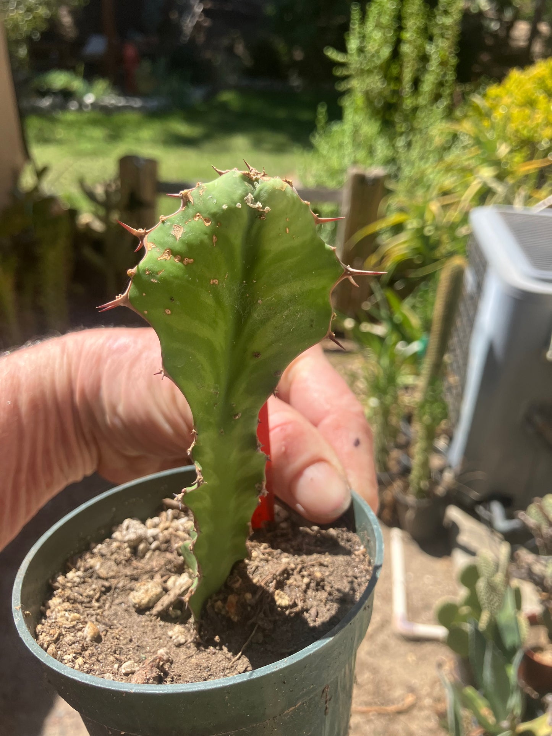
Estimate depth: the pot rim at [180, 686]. 24.1 cm
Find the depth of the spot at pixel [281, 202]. 24.1 cm
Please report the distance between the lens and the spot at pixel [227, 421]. 26.6 cm
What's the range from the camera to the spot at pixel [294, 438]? 34.3 cm
